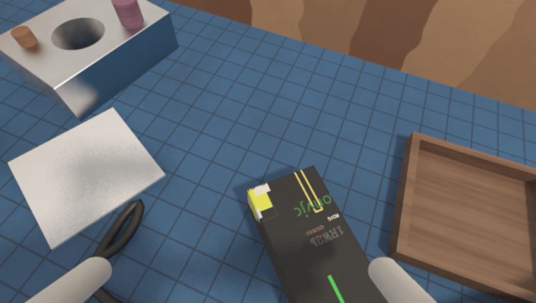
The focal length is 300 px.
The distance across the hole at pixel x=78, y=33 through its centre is 4cm.
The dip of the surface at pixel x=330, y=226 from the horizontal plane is 0°.
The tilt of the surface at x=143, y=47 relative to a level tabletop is 90°.
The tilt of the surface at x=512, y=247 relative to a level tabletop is 0°.
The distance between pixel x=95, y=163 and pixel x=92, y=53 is 9cm.
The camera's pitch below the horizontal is 59°.
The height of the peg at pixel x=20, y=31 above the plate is 1cm.
